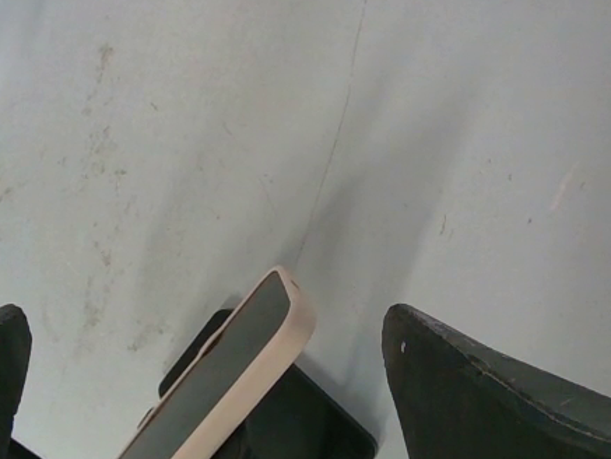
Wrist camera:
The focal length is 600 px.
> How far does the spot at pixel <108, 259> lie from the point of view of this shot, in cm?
That's 37.1 centimetres.
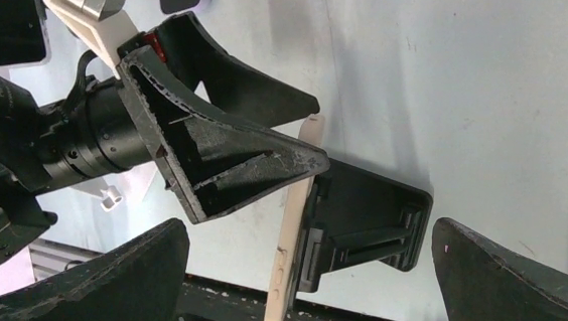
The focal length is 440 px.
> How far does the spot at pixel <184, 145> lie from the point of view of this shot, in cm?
That's 24.1 centimetres.
